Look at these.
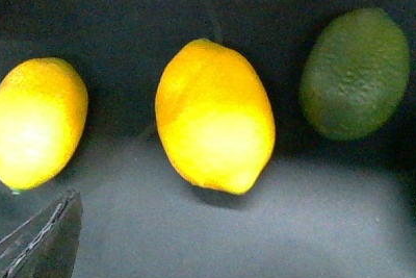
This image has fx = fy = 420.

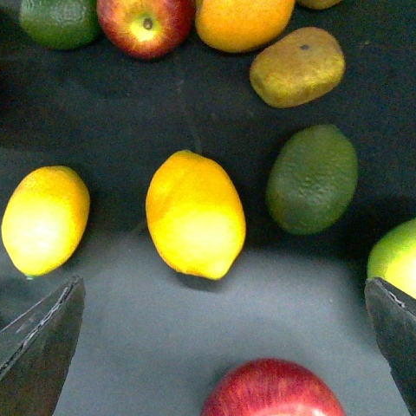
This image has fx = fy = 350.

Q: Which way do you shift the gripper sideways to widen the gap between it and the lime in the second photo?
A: Left.
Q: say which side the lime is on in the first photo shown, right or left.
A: Right.
